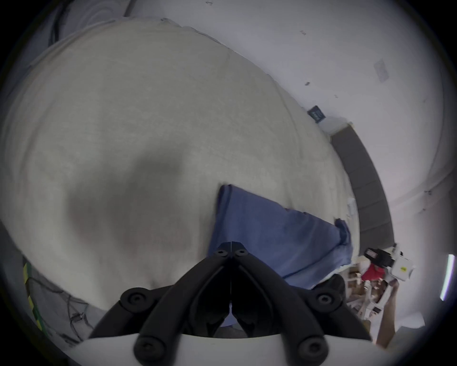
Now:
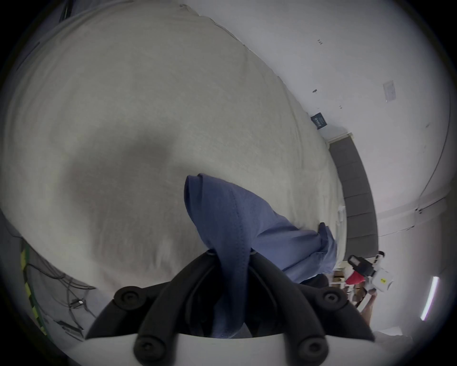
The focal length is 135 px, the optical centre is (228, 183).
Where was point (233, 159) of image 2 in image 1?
[219, 149]
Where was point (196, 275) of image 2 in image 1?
on the gripper
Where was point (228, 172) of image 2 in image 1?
[212, 165]
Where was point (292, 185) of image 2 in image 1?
[298, 178]
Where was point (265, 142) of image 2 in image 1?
[260, 130]
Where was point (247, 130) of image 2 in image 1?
[235, 117]
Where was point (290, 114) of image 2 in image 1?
[285, 105]
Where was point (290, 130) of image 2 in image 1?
[288, 120]
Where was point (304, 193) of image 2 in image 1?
[312, 188]
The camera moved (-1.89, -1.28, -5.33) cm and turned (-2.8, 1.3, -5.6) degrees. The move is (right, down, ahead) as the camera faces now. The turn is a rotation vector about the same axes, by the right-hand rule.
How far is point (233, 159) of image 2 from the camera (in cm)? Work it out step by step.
Same point in image 1: (219, 149)
Lens distortion: small
Without the rotation = (219, 149) rotated by (2.8, -1.3, 5.6) degrees = (220, 141)
Parallax in y = 141 − 159 = -18 px
Pixels from centre = 141 − 183 = -42 px
Depth = (focal length × move down − pixels from centre × move ahead) / parallax = (135 × (-1.28) − (-42) × (-5.33)) / (-18) = (-172.8 − 223.86) / (-18) = -396.66 / (-18) = 22.0 cm
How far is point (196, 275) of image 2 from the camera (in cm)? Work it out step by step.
Same point in image 1: it moves with the camera, so can't triangulate
Estimated depth ≈ 6.2 cm
